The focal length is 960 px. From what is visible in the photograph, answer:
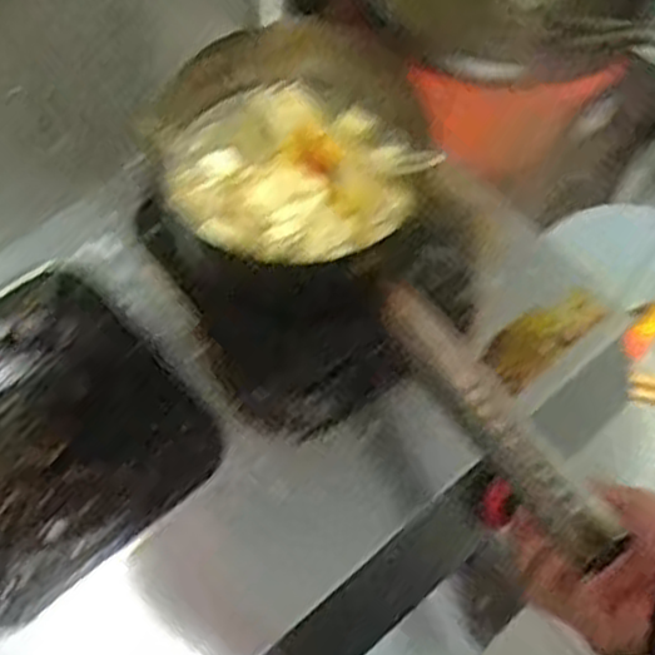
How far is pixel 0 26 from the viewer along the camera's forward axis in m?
0.99

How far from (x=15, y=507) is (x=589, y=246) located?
933 millimetres

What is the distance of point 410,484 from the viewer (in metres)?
0.64

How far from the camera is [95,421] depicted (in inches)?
22.72

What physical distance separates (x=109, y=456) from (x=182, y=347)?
8.0cm

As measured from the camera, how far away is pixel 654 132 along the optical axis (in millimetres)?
1497

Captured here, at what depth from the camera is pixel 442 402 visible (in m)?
0.50

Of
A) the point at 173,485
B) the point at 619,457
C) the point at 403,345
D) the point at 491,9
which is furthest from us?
the point at 619,457

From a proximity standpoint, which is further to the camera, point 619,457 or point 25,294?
point 619,457

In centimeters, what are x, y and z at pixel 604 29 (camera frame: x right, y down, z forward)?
(27.1, -29.2, 92.7)

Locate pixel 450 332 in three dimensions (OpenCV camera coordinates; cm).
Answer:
(6.4, 0.3, 50.2)

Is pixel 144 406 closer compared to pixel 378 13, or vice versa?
pixel 144 406

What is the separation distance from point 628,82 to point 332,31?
0.54m

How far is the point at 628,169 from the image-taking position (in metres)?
1.62

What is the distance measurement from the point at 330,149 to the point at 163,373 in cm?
17.8

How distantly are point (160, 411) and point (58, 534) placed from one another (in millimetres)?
89

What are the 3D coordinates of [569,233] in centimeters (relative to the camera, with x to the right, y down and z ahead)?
(32.6, -12.7, 128.4)

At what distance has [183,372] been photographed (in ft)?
1.97

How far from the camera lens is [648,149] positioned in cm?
154.5

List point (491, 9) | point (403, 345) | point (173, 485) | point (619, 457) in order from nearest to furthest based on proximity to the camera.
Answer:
point (403, 345), point (173, 485), point (491, 9), point (619, 457)

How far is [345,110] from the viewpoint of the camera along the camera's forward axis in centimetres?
62.6

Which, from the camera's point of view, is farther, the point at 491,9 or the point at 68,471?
the point at 491,9

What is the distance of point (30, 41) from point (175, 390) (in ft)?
1.94
